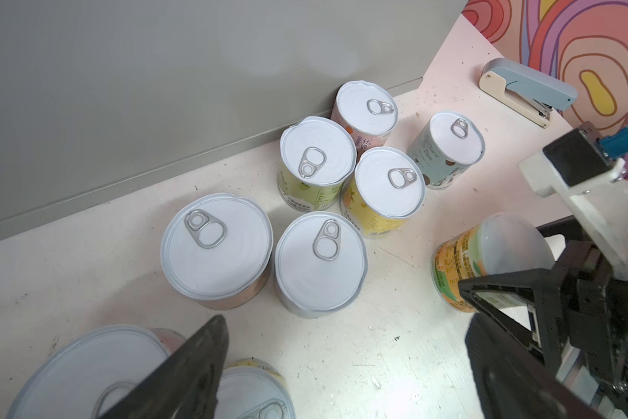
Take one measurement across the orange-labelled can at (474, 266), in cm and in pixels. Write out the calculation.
Physical span: about 11.0 cm
Opposite edges: (436, 289), (538, 231)
Apparent span = sqrt((538 - 436)^2 + (289 - 231)^2) = 117 px
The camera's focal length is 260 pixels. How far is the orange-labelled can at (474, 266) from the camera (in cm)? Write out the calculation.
Distance from the camera = focal length * physical span / apparent span = 260 * 11.0 / 117 = 24.4 cm
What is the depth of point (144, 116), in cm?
19.6
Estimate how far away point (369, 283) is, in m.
0.269
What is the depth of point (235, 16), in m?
0.177
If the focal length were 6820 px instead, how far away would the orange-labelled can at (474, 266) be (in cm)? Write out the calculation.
Distance from the camera = focal length * physical span / apparent span = 6820 * 11.0 / 117 = 641.2 cm
